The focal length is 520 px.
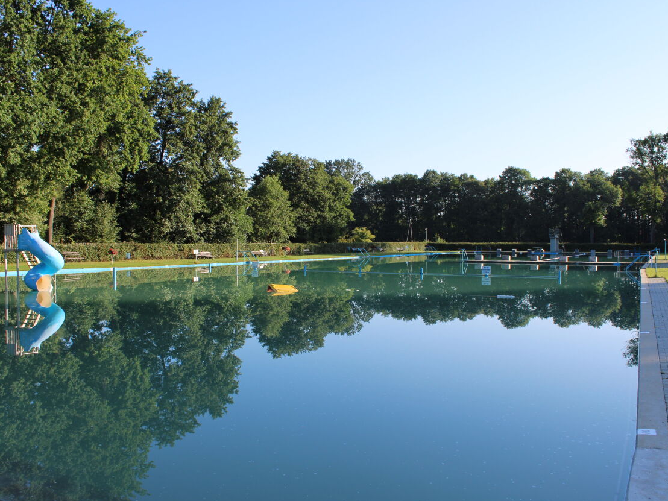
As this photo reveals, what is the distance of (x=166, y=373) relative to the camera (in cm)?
675

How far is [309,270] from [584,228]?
37.8 meters

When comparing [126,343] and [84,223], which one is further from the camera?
[84,223]

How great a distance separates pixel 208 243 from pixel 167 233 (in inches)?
105

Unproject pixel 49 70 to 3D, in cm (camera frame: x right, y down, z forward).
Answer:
(-1325, -838, 2443)

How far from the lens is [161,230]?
33735 mm

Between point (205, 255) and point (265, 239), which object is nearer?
point (205, 255)

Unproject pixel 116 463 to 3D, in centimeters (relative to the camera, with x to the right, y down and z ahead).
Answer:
(-173, 169, 412)

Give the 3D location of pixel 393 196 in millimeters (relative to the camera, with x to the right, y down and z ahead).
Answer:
(7308, -6527, 63949)

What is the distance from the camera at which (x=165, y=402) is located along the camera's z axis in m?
5.62

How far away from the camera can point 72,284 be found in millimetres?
18591

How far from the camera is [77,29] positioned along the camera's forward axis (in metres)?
26.5

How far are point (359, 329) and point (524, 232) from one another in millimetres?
50522

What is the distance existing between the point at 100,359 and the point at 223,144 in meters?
31.5

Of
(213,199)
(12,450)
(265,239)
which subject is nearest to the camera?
(12,450)

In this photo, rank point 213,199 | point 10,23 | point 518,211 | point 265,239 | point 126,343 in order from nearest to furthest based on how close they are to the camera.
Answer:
point 126,343
point 10,23
point 213,199
point 265,239
point 518,211

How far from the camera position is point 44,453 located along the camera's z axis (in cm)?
426

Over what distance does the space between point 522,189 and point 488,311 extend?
1920 inches

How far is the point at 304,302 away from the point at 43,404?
344 inches

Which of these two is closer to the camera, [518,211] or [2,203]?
[2,203]

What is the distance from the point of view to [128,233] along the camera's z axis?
112 ft

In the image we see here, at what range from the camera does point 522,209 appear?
184ft

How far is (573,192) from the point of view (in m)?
53.0
